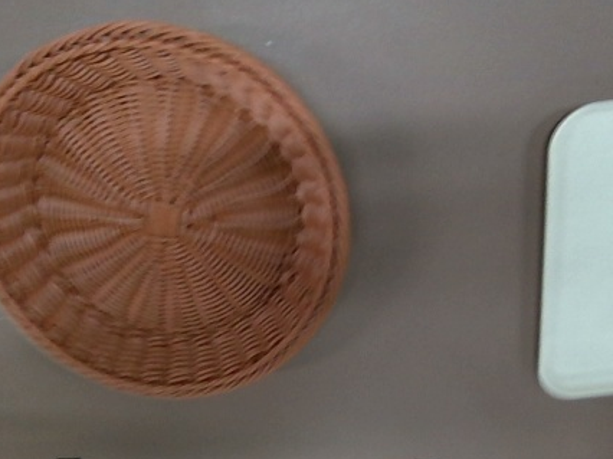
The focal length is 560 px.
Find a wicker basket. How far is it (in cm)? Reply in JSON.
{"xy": [157, 202], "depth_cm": 45.4}
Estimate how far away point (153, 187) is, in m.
0.449
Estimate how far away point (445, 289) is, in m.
0.495
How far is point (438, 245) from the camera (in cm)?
47.8
